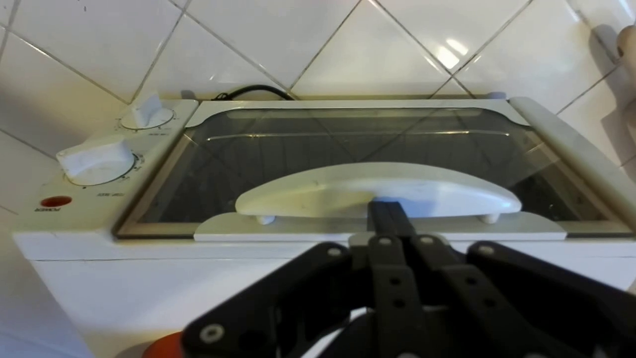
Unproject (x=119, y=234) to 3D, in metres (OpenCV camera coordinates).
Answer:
(-0.108, 0.028, 0.196)

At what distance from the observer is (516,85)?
13.78 inches

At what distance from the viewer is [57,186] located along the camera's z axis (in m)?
0.22

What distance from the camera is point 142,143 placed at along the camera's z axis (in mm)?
267

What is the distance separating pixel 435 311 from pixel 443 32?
0.29m

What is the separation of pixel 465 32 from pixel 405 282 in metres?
0.29

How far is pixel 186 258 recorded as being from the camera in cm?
19.8

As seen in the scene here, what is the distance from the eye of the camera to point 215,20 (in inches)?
12.50

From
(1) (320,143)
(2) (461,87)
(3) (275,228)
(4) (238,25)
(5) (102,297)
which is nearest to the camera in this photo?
(3) (275,228)

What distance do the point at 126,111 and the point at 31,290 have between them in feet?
0.98

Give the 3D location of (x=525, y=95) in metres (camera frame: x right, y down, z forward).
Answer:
(0.199, -0.084, 0.355)

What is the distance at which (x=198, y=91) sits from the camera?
0.36 meters

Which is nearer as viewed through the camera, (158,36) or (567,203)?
(567,203)

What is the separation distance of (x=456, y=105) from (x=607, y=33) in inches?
5.81

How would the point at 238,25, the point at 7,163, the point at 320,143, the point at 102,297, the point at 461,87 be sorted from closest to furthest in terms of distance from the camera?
the point at 102,297 < the point at 320,143 < the point at 238,25 < the point at 461,87 < the point at 7,163

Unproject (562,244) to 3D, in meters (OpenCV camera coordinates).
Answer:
(0.125, 0.033, 0.188)

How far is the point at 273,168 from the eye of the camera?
26.0 cm

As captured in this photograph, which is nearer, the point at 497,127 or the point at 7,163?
the point at 497,127

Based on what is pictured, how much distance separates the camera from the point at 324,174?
0.18 meters

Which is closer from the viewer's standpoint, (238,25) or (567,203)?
(567,203)

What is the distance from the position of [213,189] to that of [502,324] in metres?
0.20

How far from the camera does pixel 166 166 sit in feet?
0.83

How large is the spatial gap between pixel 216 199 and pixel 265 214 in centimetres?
5.5
